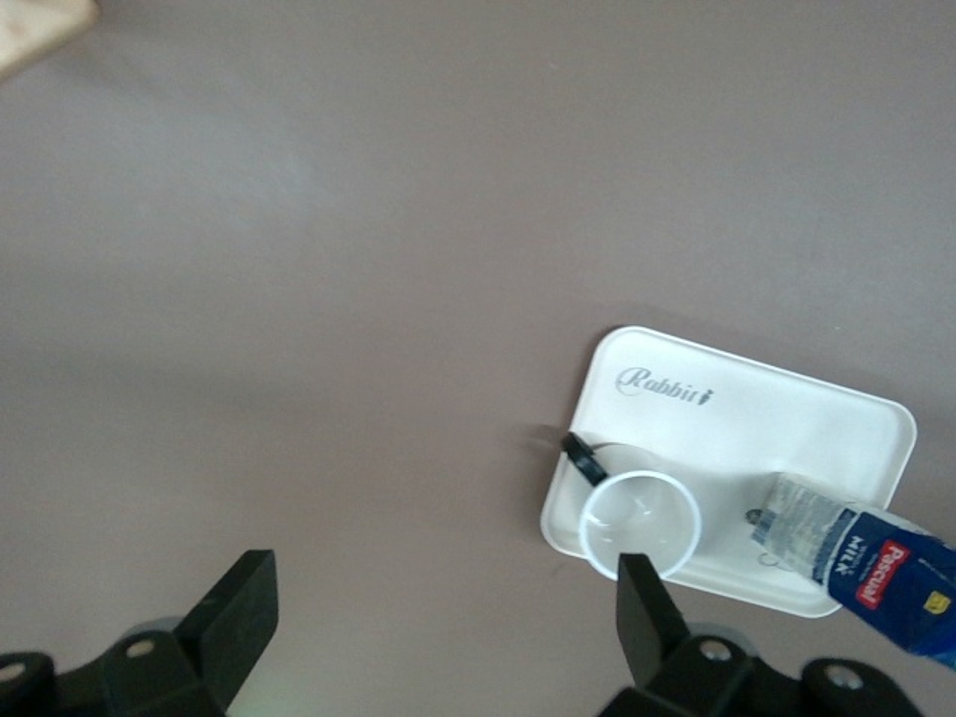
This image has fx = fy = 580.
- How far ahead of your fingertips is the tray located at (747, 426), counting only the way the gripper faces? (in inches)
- Only counting the approach direction, the tray located at (747, 426) is forward of the fingertip plane by 14.4 in.
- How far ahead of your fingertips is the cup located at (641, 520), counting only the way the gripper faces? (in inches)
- Only counting the approach direction, the cup located at (641, 520) is forward of the fingertip plane by 14.6 in.
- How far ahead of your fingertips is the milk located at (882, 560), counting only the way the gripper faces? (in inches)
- Only counting the approach direction, the milk located at (882, 560) is forward of the fingertip plane by 8.7 in.
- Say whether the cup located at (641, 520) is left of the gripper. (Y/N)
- N
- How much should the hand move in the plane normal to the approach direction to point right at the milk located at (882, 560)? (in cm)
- The in-plane displacement from the gripper axis to the milk located at (882, 560) amounts to 28.3 cm to the right and 9.2 cm down.
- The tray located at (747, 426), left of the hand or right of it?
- To line up with the tray located at (747, 426), the gripper must shift right.
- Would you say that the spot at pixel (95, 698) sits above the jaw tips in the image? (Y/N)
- N.
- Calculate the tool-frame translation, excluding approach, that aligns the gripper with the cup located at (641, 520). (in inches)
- In the gripper's own frame, pointing the fingers straight at the cup located at (641, 520) calls for a shift of 6.3 in to the right and 4.6 in down.
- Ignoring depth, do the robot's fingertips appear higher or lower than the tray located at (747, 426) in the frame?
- In the frame, the robot's fingertips appear lower than the tray located at (747, 426).
